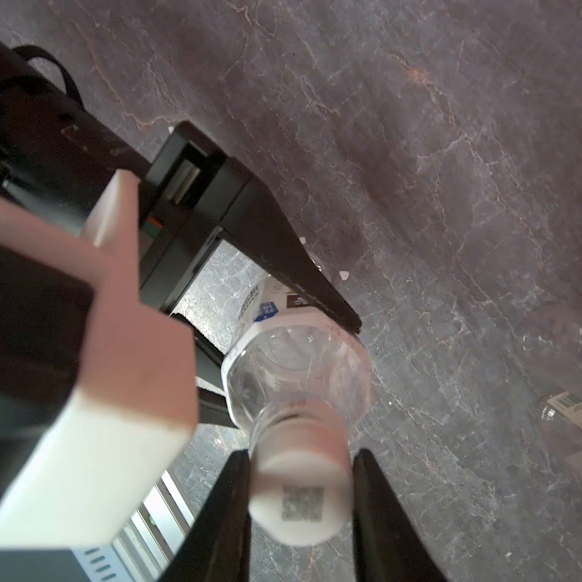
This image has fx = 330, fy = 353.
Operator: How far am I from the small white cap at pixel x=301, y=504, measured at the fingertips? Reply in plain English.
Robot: The fingertips are 1 cm from the small white cap at pixel x=301, y=504.
